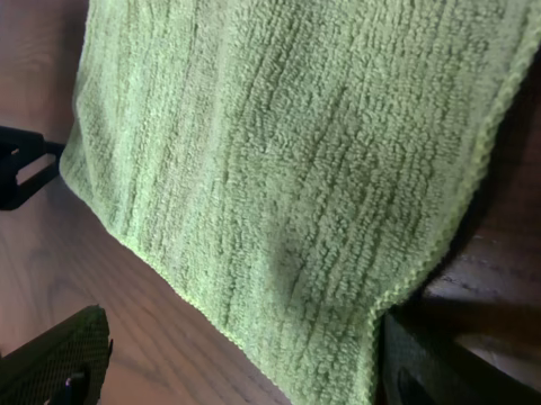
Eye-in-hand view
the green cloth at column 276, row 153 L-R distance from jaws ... 1.1 cm right.
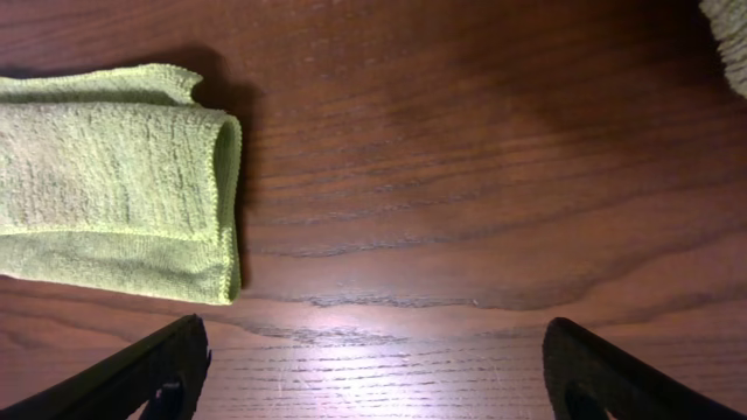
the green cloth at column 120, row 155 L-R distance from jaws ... 12.5 cm left.
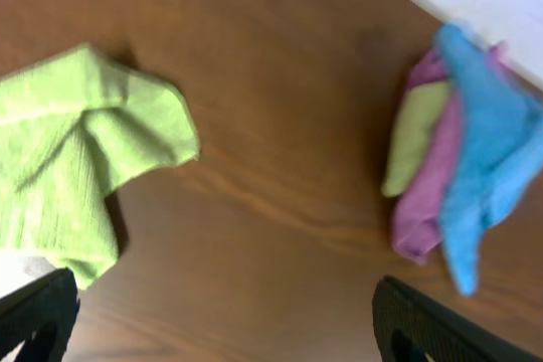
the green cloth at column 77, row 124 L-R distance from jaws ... 15.4 cm left.
